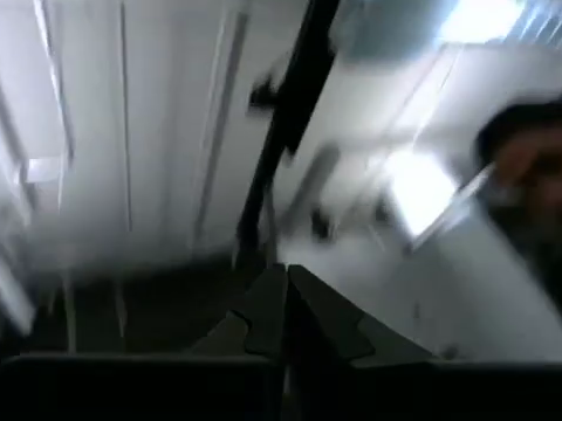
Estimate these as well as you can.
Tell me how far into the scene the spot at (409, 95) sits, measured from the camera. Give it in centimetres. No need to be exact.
about 101 cm
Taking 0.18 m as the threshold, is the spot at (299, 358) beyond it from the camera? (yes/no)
no
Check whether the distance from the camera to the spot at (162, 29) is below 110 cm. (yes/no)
yes
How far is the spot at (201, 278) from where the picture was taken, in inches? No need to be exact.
about 49 in
